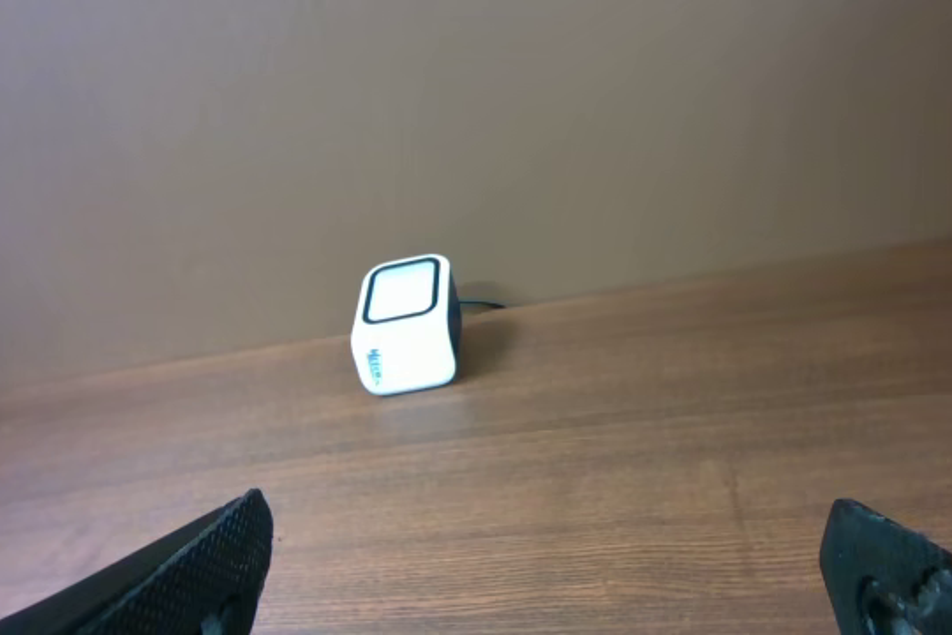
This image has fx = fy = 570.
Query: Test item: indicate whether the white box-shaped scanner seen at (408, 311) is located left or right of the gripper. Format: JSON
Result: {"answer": "left"}
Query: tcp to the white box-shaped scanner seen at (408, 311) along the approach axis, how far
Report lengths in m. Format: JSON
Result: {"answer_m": 0.400}
